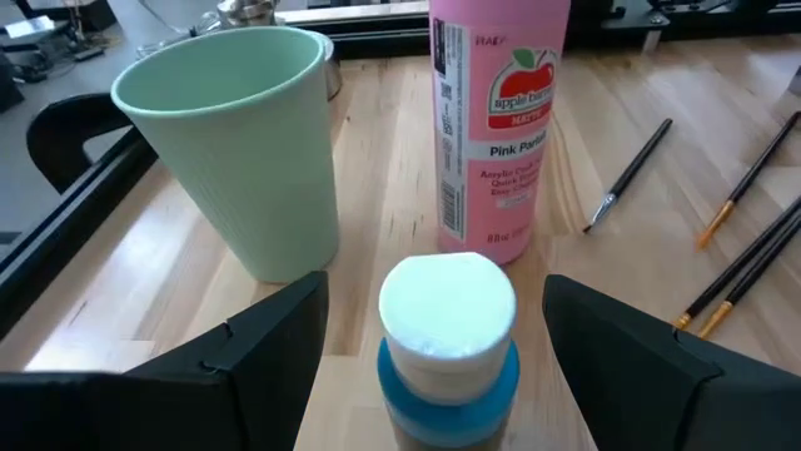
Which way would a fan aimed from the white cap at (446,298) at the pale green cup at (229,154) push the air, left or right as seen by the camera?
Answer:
left
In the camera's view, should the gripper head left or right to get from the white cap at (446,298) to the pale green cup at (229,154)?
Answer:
left
